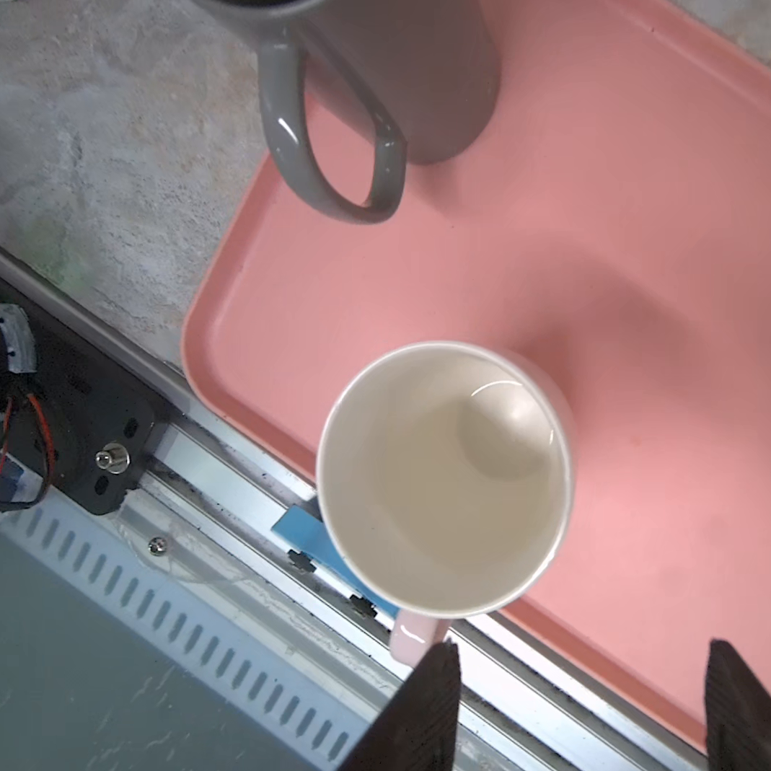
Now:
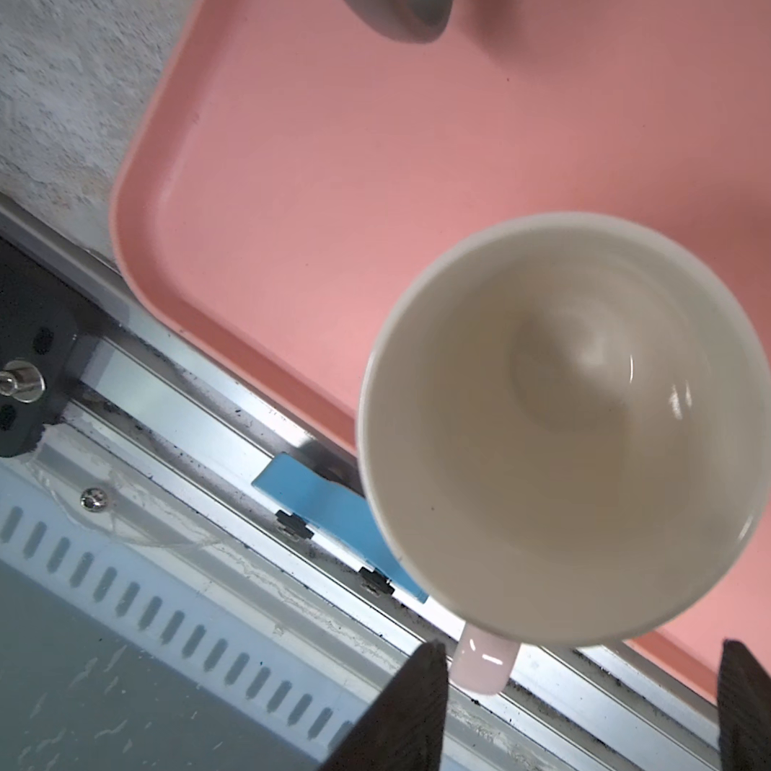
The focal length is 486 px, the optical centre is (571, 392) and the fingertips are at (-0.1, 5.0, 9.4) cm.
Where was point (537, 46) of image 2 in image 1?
[472, 205]
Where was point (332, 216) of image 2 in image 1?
[331, 327]
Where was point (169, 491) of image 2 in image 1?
[212, 538]
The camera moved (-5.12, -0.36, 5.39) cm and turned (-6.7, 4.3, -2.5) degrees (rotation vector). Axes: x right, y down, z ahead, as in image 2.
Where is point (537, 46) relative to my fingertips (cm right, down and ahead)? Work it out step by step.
Same point in image 1: (472, 205)
Lens distortion: small
Without the rotation = (472, 205) rotated by (6.7, -4.3, 2.5) degrees = (437, 127)
Shift in x = 437 - 537 = -100 px
Pixels from centre = 437 - 571 = -134 px
Depth = (focal length * move right - pixels from centre * move ahead) / shift = (486 * (-5.12) - (-134) * 5.39) / (-100) = (-2488.32 - (-722.26)) / (-100) = -1766.06 / (-100) = 17.7 cm
Right of the camera ~ -1.2 cm
Down from the camera ~ -11.8 cm
Offset = (right, down, depth) - fingertips = (-1.2, -11.8, 17.7) - (-0.1, 5.0, 9.4) = (-1.1, -16.8, 8.3) cm
Between the fingers? no
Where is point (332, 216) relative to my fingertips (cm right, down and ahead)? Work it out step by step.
Same point in image 1: (331, 327)
Lens distortion: small
Without the rotation = (331, 327) rotated by (6.7, -4.3, 2.5) degrees = (282, 252)
Shift in x = 282 - 332 = -50 px
Pixels from centre = 282 - 571 = -289 px
Depth = (focal length * move right - pixels from centre * move ahead) / shift = (486 * (-5.12) - (-289) * 5.39) / (-50) = (-2488.32 - (-1557.71)) / (-50) = -930.61 / (-50) = 18.6 cm
Right of the camera ~ -9.1 cm
Down from the camera ~ -6.4 cm
Offset = (right, down, depth) - fingertips = (-9.1, -6.4, 18.6) - (-0.1, 5.0, 9.4) = (-9.0, -11.4, 9.2) cm
Between the fingers? no
